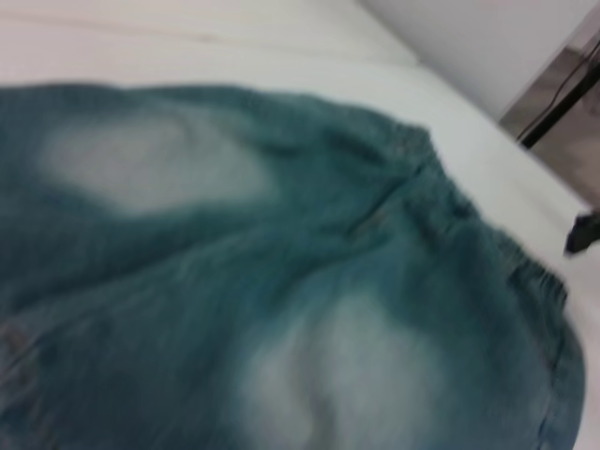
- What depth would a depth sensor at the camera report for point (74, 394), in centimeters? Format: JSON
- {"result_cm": 23.7}
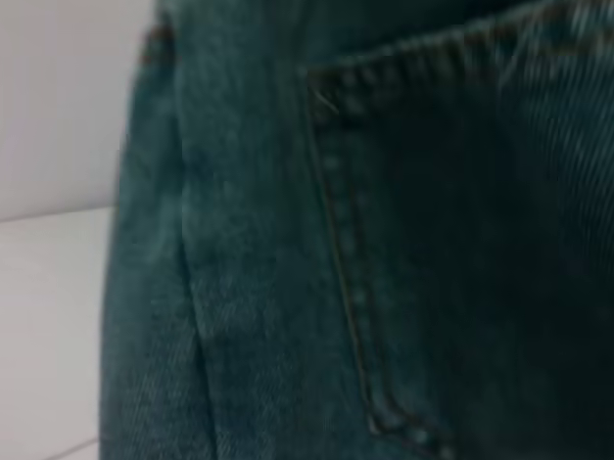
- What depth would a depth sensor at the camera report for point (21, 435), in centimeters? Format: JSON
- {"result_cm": 36.0}
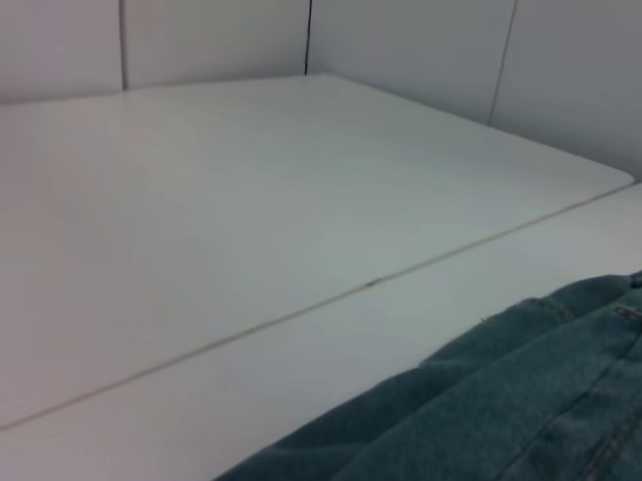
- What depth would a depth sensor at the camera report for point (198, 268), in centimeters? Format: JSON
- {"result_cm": 45.7}
